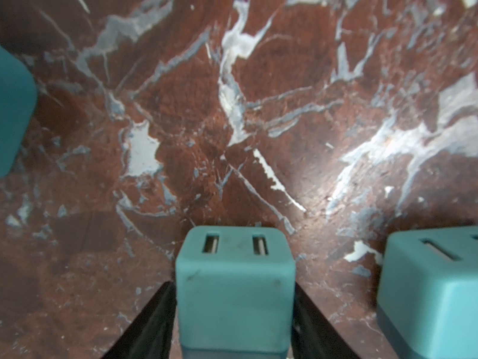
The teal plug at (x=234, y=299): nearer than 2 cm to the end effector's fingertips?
No
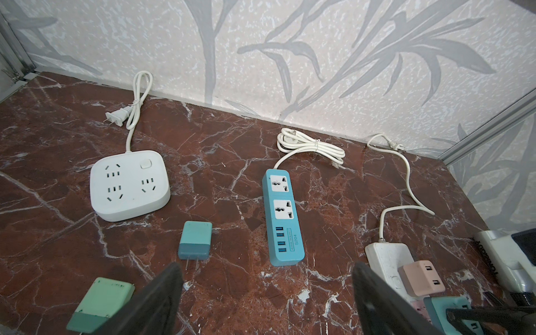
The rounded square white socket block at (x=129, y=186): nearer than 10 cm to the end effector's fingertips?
No
